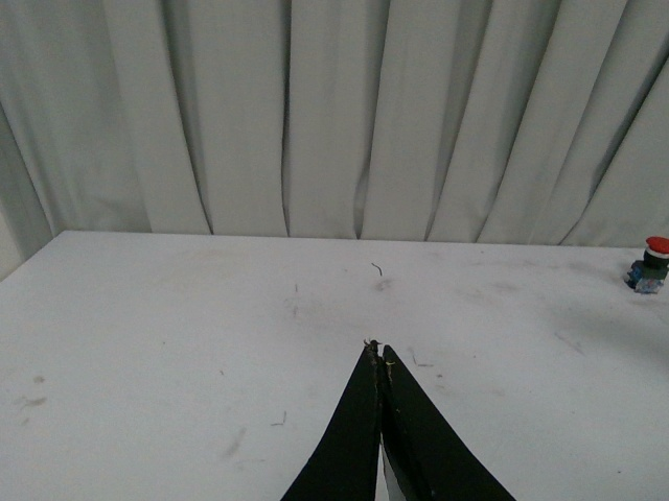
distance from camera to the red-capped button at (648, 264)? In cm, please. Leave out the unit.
57

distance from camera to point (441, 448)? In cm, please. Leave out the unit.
7

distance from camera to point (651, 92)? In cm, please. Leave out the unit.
54

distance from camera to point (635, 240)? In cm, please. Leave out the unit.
69

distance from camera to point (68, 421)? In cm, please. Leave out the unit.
38

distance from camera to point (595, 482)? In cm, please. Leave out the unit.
35

